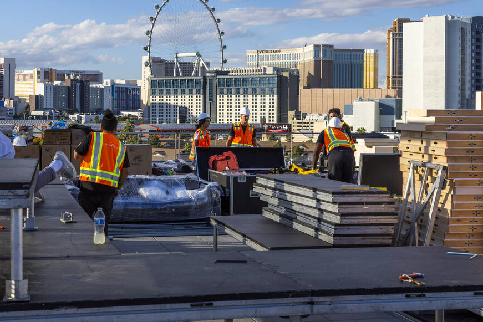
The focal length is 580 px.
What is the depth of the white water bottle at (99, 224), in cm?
444.5
